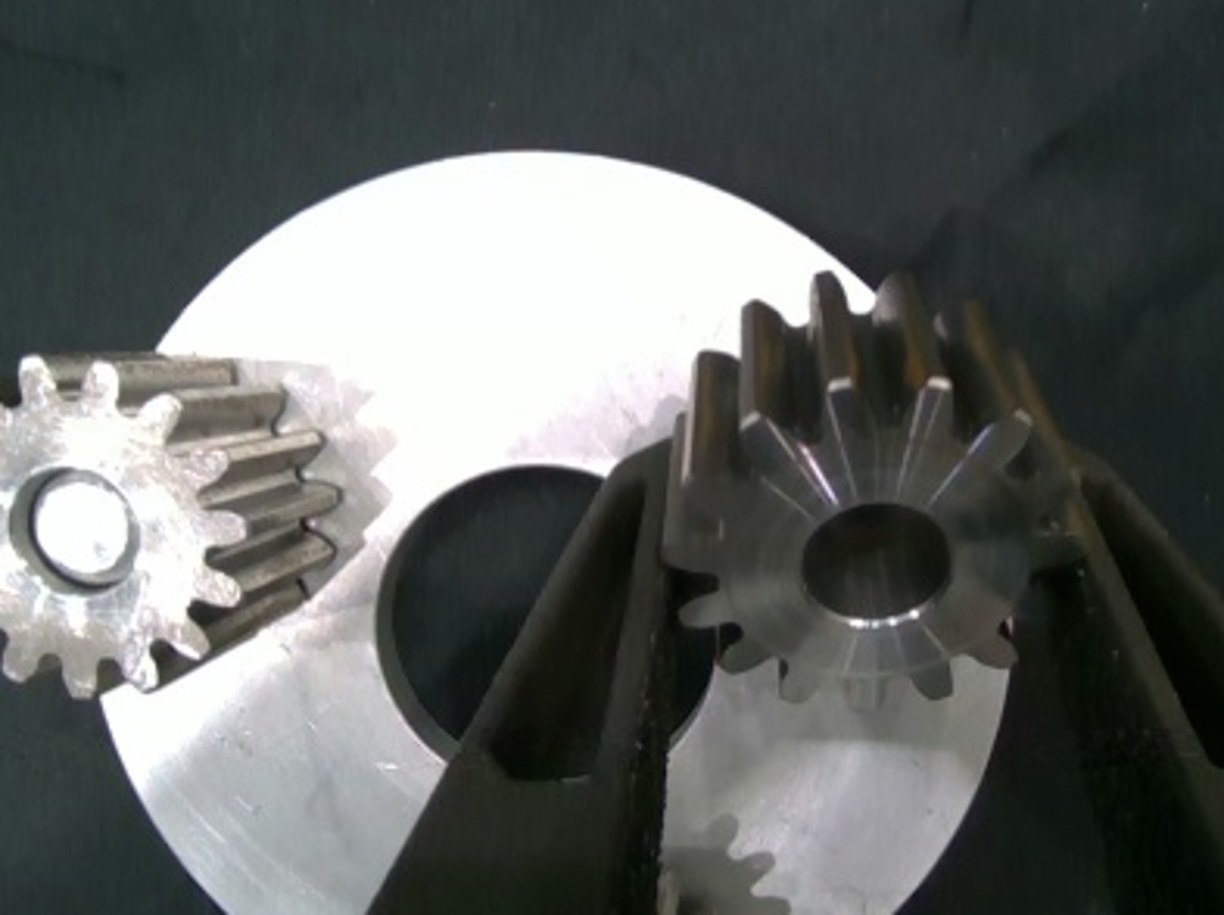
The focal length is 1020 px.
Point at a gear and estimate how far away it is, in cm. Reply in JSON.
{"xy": [126, 502], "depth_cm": 11.9}
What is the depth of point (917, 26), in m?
0.14
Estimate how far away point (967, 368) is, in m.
0.10
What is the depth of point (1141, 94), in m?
0.14
